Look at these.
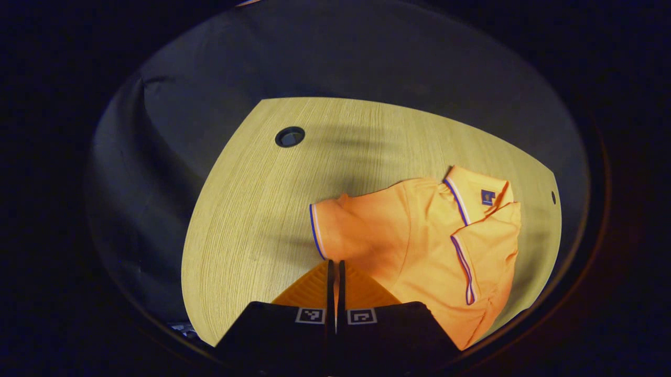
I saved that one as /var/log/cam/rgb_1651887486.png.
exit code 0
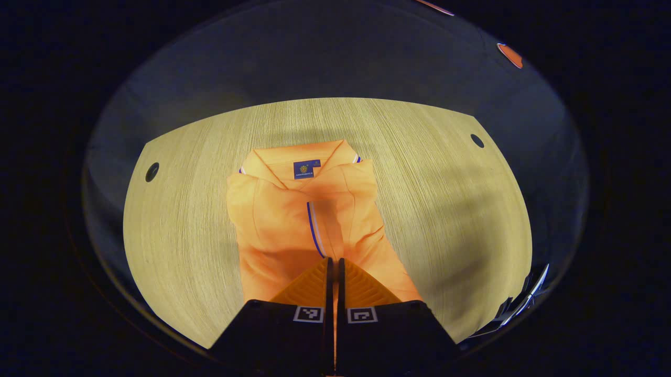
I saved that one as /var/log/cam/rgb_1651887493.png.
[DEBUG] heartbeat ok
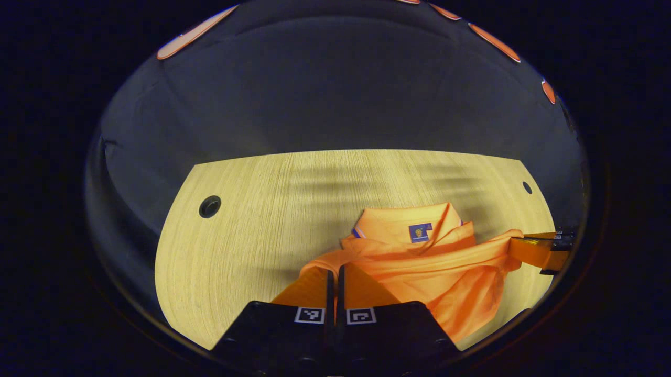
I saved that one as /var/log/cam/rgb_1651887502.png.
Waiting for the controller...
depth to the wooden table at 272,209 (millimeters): 254
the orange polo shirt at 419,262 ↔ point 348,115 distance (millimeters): 274
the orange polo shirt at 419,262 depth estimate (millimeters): 171
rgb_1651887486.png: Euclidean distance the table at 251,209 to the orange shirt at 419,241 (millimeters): 252
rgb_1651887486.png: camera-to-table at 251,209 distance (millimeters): 239
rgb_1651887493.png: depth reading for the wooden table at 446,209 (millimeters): 223
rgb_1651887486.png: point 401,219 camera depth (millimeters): 212
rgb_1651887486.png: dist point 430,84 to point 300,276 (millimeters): 431
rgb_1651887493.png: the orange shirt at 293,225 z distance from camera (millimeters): 189
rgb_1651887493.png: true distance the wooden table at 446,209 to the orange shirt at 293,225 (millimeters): 228
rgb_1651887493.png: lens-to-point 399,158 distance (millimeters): 260
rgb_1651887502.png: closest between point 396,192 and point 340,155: point 396,192
